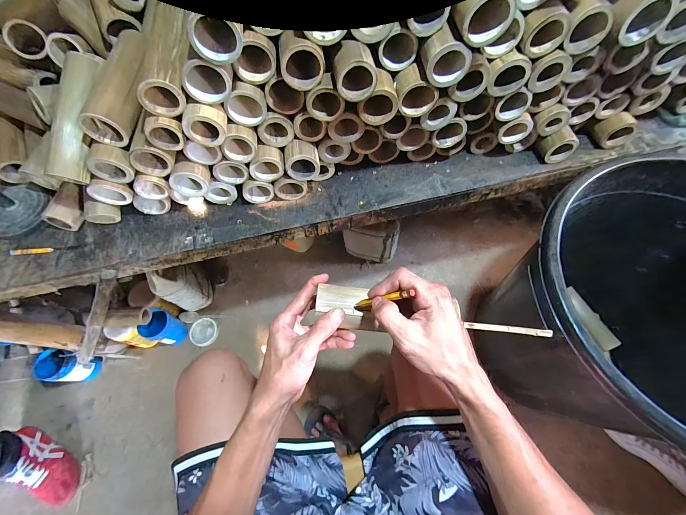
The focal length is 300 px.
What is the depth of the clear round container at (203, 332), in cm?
98.9
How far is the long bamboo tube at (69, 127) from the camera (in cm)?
43.9
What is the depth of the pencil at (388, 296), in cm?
33.0
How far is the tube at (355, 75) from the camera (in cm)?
37.9
